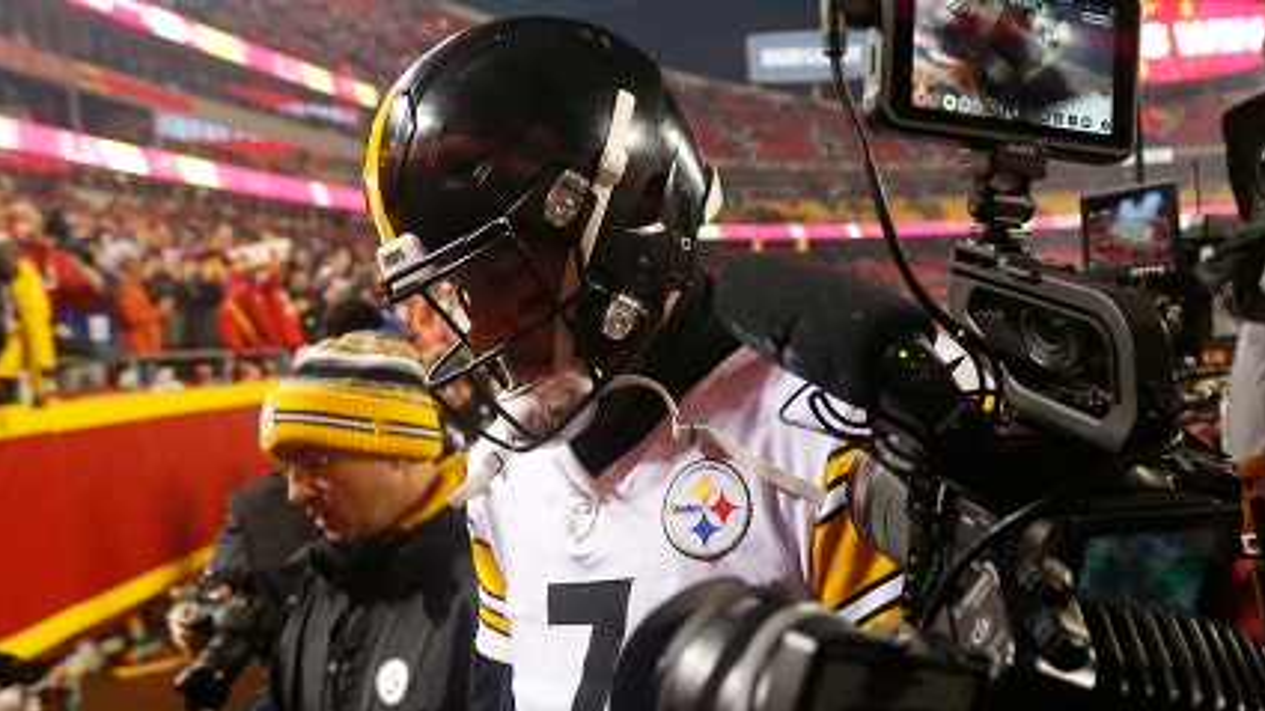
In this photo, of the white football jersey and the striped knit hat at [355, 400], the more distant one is the striped knit hat.
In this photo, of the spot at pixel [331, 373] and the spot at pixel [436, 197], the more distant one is the spot at pixel [331, 373].
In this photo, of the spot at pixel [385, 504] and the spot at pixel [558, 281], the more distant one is the spot at pixel [385, 504].
